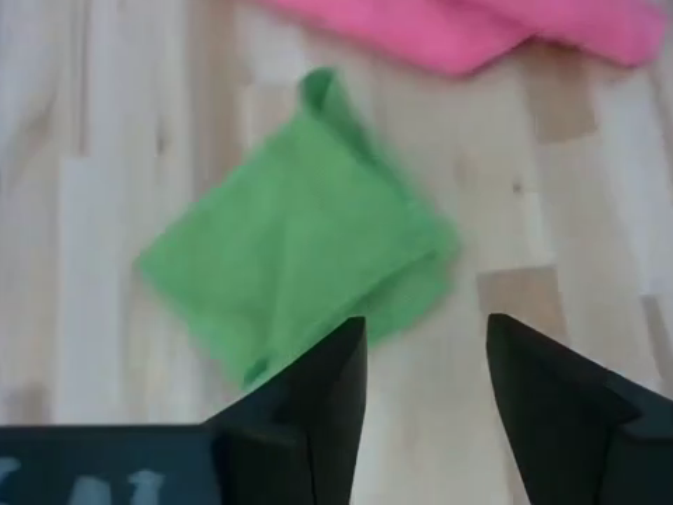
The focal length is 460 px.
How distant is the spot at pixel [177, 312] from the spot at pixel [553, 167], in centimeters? The distance is about 23.5cm.
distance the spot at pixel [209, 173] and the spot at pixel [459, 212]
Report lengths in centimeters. They're about 16.1cm apart.
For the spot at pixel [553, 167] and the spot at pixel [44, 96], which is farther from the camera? The spot at pixel [44, 96] is the more distant one.
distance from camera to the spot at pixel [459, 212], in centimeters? It's about 26.6cm away.
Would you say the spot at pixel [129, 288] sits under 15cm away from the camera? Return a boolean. False
